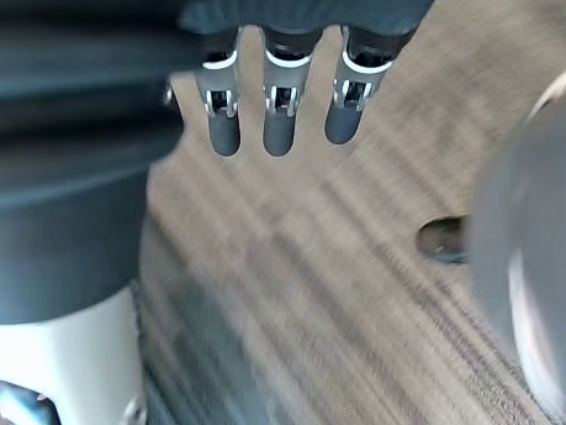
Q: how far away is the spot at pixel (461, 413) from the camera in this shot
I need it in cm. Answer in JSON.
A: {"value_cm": 52.8}
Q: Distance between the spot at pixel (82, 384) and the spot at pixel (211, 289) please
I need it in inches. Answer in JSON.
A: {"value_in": 25.1}
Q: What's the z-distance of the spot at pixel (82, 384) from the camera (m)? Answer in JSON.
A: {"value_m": 0.076}
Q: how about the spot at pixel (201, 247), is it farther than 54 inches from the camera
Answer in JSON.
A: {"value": false}
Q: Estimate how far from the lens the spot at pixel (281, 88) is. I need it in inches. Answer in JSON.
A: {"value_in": 5.9}
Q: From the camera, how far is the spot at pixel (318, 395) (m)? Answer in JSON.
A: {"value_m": 0.603}
